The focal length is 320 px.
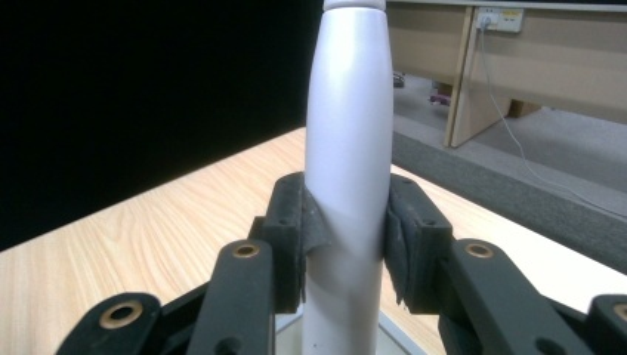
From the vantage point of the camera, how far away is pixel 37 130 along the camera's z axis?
0.452m

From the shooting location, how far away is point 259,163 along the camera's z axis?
1.621 feet

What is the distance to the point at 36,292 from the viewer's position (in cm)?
32.7

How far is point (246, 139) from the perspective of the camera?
0.653 meters

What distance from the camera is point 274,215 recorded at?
7.8cm

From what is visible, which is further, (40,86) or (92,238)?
(40,86)

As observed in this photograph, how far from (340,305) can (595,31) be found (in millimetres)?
1385

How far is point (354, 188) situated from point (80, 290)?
36.0 cm

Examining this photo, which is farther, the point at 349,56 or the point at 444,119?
the point at 444,119

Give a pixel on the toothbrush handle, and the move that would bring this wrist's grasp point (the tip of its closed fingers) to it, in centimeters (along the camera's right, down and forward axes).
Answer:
[345, 170], offset (0.0, -0.8, -2.7)

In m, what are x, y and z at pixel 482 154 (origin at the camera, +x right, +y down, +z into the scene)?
(0.823, -0.110, 1.551)

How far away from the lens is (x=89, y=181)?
1.703 ft

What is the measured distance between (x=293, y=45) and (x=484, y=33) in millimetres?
1022

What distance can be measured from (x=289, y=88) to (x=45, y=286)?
0.502 m

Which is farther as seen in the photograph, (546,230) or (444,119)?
(444,119)

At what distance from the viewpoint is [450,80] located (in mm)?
1473

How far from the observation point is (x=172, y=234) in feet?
1.240

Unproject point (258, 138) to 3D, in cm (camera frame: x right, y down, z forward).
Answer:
(-11.4, -8.1, 66.9)
